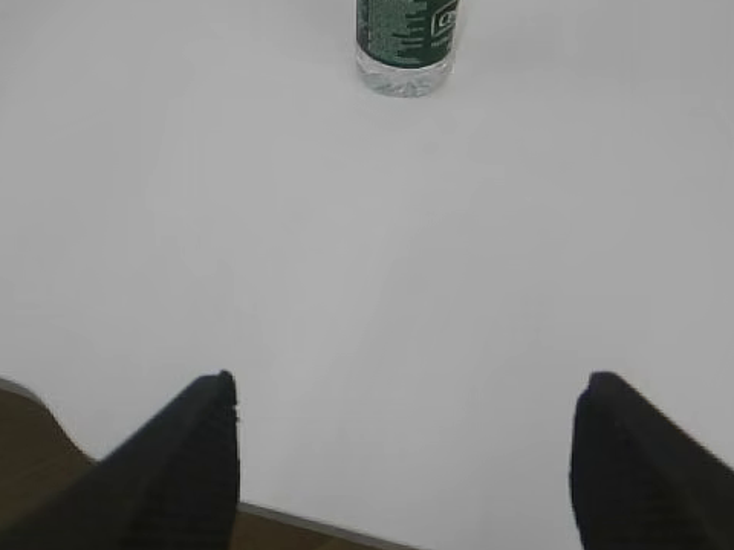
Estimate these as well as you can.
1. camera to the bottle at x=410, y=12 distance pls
41.2 cm
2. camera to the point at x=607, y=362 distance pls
36.8 cm
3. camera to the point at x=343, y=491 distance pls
33.4 cm
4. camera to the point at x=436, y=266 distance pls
39.7 cm
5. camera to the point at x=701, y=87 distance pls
47.6 cm
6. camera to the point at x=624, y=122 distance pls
45.8 cm
